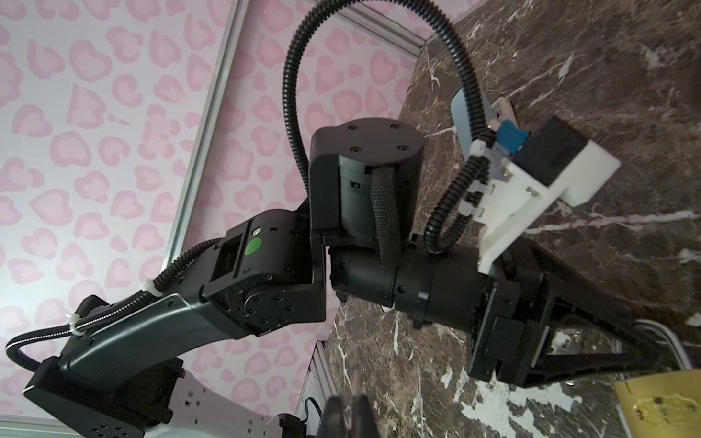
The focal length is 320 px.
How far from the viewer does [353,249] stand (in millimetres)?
228

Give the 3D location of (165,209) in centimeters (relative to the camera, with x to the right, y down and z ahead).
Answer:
(-41.1, -1.9, 70.7)

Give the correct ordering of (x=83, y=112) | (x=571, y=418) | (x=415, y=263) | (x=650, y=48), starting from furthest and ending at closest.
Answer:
(x=83, y=112)
(x=650, y=48)
(x=571, y=418)
(x=415, y=263)

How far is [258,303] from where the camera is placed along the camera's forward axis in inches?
8.42

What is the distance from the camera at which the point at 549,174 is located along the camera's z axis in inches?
7.23

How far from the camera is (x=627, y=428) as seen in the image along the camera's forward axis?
0.685 feet

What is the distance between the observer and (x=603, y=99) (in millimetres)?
295

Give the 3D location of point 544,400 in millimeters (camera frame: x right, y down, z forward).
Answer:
(160, 141, 263)

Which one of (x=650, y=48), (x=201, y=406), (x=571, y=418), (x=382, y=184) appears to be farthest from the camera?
(x=201, y=406)

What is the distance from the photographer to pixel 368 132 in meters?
0.197

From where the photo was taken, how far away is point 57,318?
0.678 metres

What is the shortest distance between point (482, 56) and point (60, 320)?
3.141ft

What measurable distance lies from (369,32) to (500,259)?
712mm

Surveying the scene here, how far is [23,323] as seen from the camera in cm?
66.0

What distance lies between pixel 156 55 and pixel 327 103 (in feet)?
1.193

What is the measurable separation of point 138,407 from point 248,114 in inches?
22.61

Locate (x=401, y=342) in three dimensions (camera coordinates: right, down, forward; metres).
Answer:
(0.076, 0.176, 0.480)

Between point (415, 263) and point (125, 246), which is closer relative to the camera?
point (415, 263)

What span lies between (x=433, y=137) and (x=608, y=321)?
1.415 feet

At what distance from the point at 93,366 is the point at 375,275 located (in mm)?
252

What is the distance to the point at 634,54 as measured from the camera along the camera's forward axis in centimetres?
28.1

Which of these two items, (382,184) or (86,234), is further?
(86,234)

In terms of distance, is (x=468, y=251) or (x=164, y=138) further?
(x=164, y=138)
